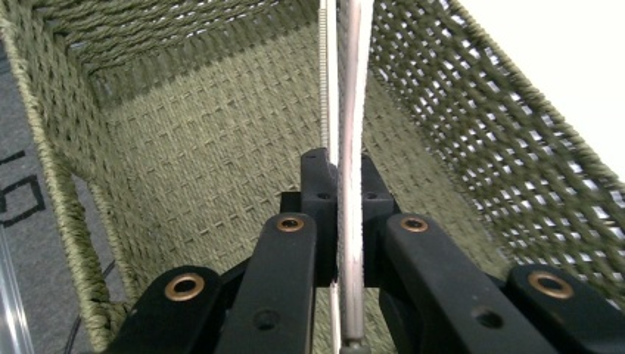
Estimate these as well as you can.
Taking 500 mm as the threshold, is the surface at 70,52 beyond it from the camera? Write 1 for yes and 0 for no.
0
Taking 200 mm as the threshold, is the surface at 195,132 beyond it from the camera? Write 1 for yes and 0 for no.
1
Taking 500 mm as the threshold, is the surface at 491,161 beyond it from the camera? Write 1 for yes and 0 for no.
0
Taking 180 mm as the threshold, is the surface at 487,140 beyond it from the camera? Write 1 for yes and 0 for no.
1
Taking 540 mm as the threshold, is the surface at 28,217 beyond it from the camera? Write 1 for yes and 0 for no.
1
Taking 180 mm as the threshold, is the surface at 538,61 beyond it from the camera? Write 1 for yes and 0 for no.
1
